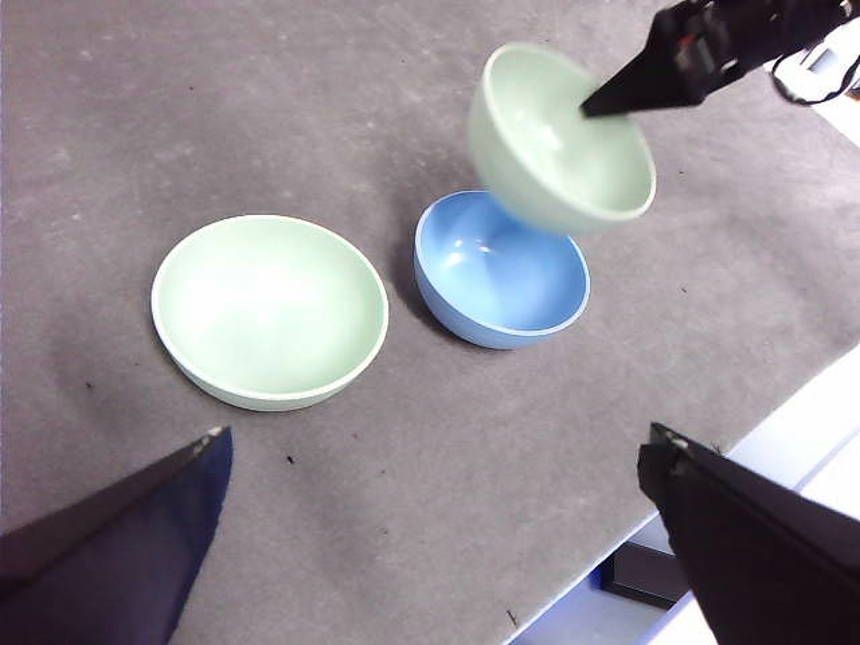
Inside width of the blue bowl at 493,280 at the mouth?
5.0 in.

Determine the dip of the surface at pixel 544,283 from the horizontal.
53°.

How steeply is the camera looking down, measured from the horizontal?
51°.

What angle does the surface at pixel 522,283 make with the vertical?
56°.

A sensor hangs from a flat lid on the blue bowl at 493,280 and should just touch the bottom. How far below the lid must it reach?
2.0 in.

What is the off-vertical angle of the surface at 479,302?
88°.

